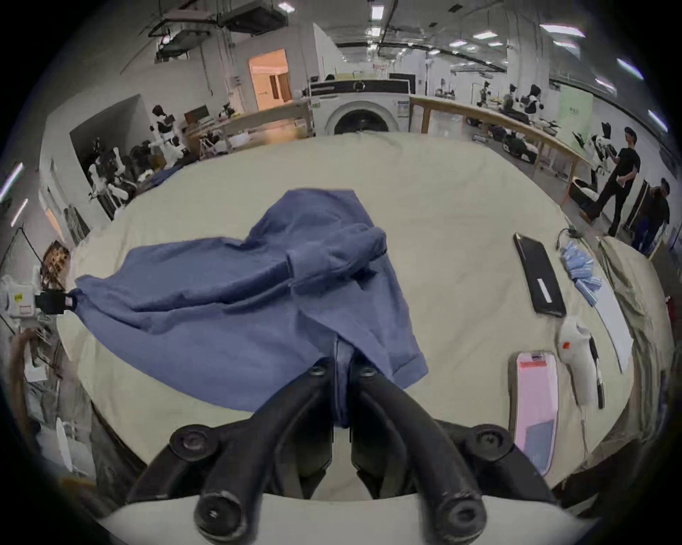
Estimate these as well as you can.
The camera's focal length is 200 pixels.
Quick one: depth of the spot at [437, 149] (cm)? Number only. 56.2
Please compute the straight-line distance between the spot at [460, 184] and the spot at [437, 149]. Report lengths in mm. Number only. 279
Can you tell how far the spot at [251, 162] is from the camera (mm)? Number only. 620
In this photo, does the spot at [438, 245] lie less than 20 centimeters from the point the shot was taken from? Nope.
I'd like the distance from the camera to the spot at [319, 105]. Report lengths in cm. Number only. 93.1
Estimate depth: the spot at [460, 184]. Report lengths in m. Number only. 0.394
